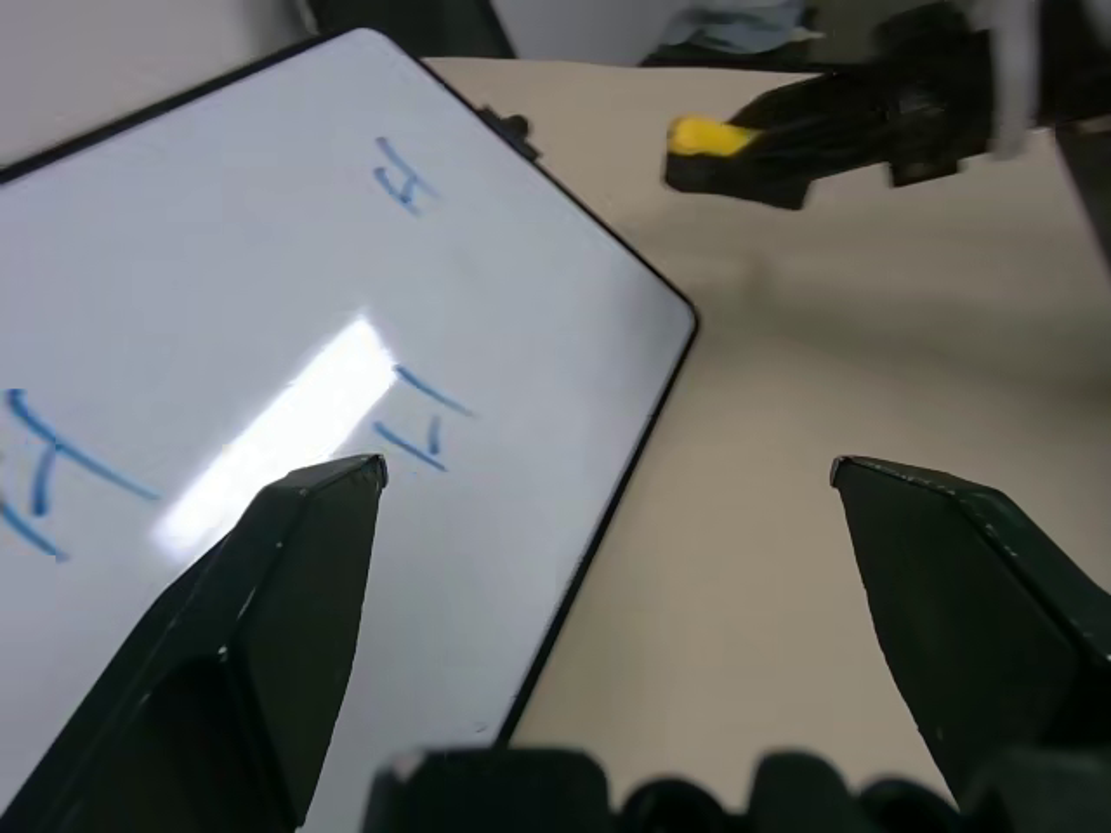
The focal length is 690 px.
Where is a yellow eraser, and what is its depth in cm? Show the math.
Location: (696, 134)
Endpoints: (669, 136), (754, 136)
Size in the image = 754 - 669 = 85 px
Physical size ≈ 3.7 cm
Distance from the camera = focal length * physical size / size in the image = 690 * 3.7 / 85 = 30.0 cm
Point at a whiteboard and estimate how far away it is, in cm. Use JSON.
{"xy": [306, 268], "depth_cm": 21.5}
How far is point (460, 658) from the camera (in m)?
0.185
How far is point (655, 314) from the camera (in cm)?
30.0
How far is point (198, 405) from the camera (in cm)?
17.8
